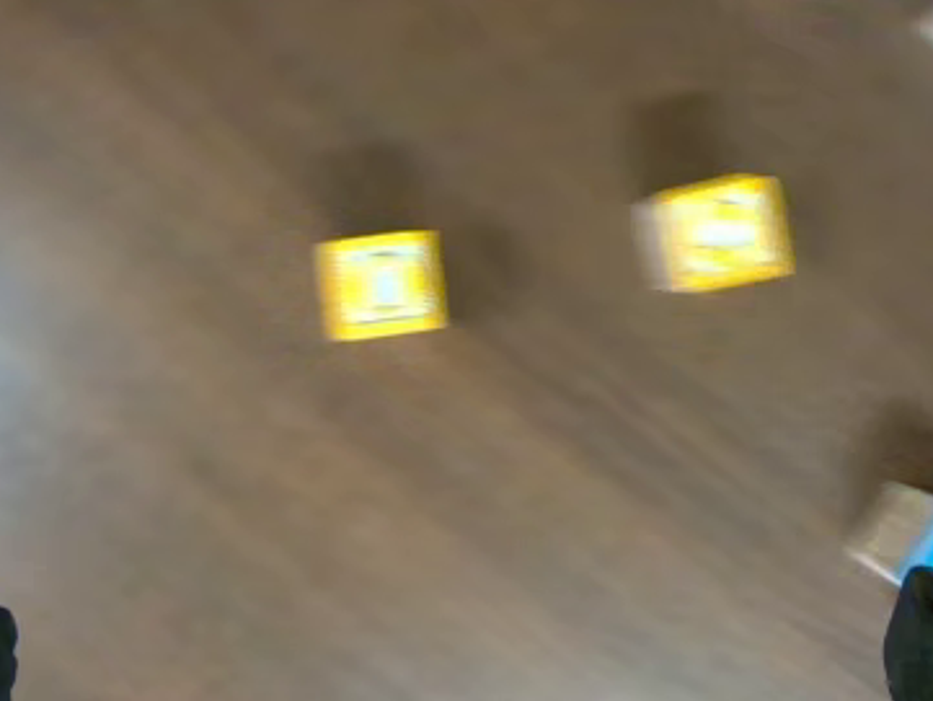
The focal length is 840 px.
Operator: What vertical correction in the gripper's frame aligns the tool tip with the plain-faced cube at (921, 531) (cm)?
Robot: Down: 9.7 cm
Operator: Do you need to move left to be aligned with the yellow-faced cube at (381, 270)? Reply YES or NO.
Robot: YES
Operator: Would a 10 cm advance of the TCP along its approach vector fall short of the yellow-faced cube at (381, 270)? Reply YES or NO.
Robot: YES
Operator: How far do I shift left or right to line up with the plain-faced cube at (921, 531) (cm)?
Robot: Right: 15.7 cm
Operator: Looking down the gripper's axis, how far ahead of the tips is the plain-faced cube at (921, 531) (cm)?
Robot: Around 13.9 cm
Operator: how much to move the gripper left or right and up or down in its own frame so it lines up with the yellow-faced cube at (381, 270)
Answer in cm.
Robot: Left: 1.3 cm, then down: 2.1 cm
